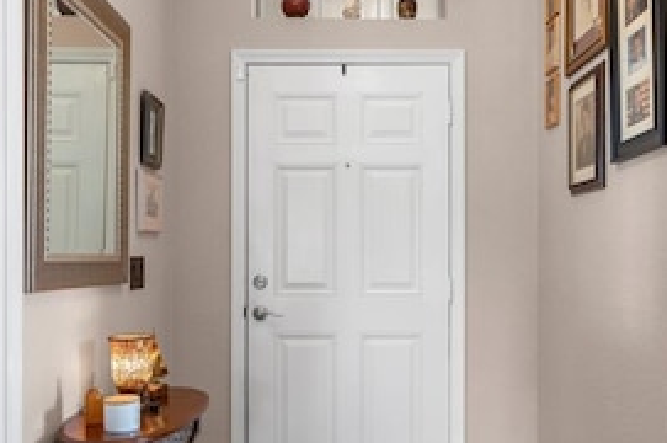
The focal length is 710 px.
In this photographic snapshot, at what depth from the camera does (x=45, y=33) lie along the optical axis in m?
1.96

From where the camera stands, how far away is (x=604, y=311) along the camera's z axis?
8.08 ft

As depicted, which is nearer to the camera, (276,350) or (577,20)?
(577,20)

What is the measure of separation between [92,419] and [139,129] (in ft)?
4.04

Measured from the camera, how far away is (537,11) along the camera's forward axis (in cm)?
336

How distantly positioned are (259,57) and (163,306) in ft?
4.07

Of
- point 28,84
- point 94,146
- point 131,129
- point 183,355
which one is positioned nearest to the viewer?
point 28,84

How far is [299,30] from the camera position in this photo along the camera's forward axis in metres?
3.41

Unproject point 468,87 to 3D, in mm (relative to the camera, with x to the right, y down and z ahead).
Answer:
(639, -618, 3376)

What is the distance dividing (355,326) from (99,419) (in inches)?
58.8

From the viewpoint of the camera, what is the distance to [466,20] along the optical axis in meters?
3.39

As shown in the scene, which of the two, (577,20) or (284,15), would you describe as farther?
(284,15)

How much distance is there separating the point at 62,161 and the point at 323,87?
158cm

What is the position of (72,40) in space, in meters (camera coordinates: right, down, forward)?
(-0.77, -0.53, 2.17)

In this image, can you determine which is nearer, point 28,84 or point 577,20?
point 28,84

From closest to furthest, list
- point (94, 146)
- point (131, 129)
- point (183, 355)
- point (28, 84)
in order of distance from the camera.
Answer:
point (28, 84)
point (94, 146)
point (131, 129)
point (183, 355)

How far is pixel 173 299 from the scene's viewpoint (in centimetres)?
332

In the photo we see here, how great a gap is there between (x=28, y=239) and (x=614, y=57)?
6.21 feet

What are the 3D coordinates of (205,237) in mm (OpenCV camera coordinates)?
(-600, 86, 3344)

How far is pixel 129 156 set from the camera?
106 inches

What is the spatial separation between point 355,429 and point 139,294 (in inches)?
47.6

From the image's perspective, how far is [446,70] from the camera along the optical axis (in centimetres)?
339

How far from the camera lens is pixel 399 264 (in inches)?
131
